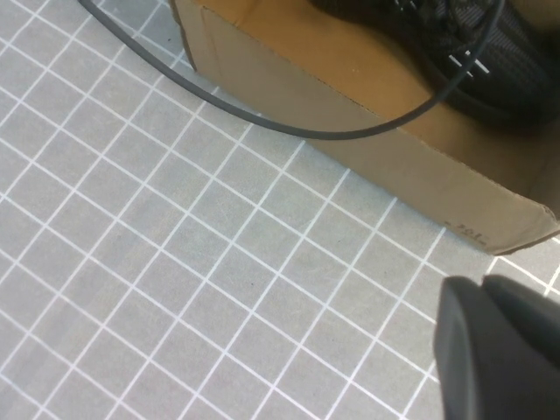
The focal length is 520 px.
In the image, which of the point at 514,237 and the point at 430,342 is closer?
the point at 514,237

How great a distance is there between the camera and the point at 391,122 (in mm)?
338

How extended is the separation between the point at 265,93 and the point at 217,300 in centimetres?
17.7

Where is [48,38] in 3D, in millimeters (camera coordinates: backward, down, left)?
(-507, -169, 214)

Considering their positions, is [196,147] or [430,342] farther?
[196,147]

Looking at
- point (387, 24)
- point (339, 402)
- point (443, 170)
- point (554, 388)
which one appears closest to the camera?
point (554, 388)

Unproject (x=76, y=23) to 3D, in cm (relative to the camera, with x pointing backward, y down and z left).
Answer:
(-51.0, -18.5, 18.8)

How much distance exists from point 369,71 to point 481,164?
0.432ft

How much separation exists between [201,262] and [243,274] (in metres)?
0.038

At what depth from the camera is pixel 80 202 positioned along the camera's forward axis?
468mm

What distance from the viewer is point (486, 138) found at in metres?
0.471

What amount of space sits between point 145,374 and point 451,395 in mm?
364

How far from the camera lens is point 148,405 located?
42.5cm

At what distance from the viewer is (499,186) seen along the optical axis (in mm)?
317

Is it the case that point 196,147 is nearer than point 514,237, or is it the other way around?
point 514,237

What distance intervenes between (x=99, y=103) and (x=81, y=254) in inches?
5.54

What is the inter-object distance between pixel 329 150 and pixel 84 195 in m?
0.220

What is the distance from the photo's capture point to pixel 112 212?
0.465m

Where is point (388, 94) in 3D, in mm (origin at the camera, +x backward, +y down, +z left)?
(-484, -111, -106)

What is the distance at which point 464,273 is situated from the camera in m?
0.444

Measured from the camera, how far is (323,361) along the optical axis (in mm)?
430

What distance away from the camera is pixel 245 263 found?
45.2cm

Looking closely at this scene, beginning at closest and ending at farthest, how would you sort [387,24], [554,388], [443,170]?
[554,388] → [443,170] → [387,24]
